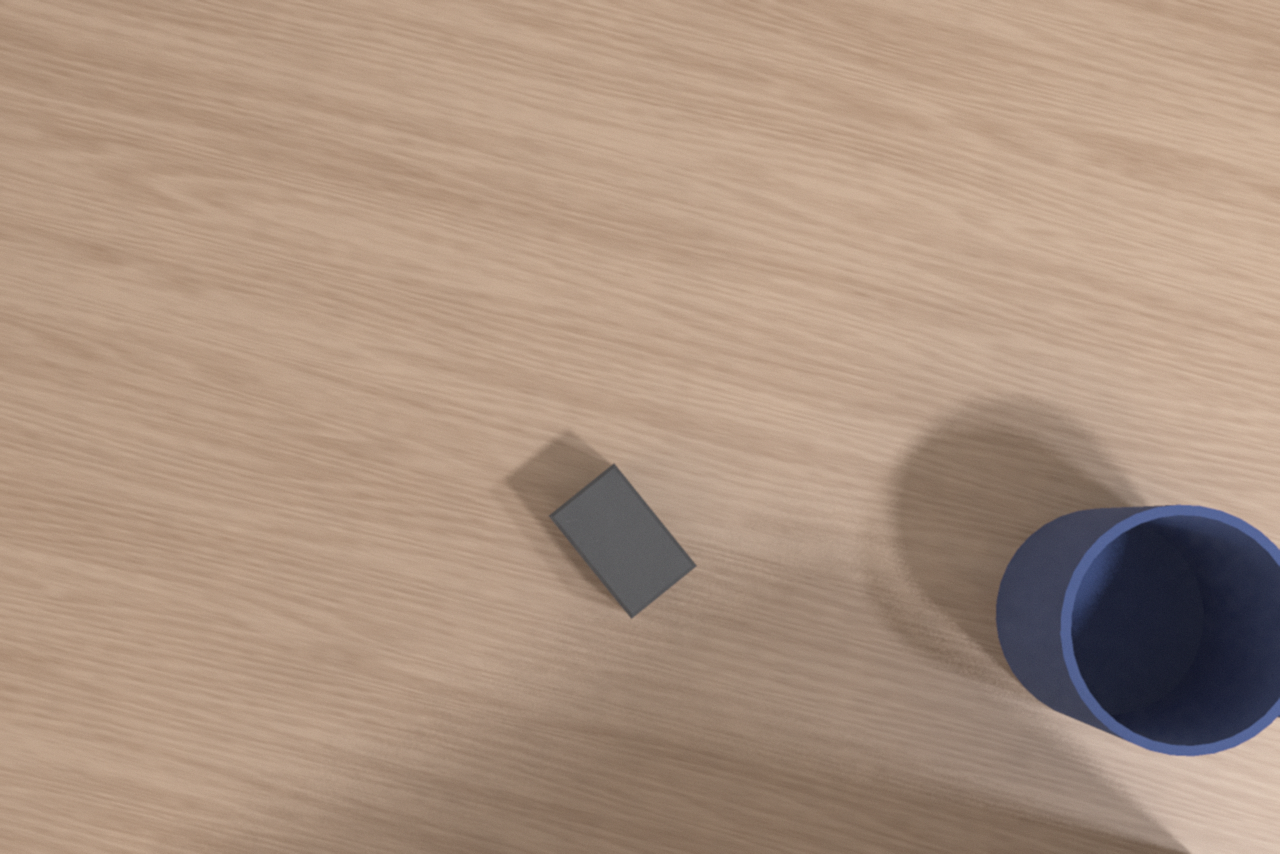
How far is the block at (622, 541) from where the picture was taken? [m] A rough figure will do. Leave out the unit.
Answer: 0.57
how far is it pixel (1182, 734) to the block at (622, 541)
[m] A rough figure will do. Leave out the unit.
Answer: 0.18
What is the direct line distance between pixel (1129, 615) and pixel (999, 609)? [m] A rough figure will do. Leave out the unit.
Answer: 0.04
distance camera pixel (1265, 625)
[m] A rough figure will do. Leave out the unit.
Answer: 0.54
Work out how far pixel (1129, 615) is from the camera's viewpoint. [m] A rough figure will do. Leave out the unit.
Answer: 0.60
Pixel (997, 614) is how far from pixel (1265, 625)? [m] A rough figure will do. Leave out the unit.
Answer: 0.09
Based on this photo, what's the distance between pixel (106, 545) and pixel (985, 8)? [m] A rough figure will do. Leave out the unit.
Answer: 0.35
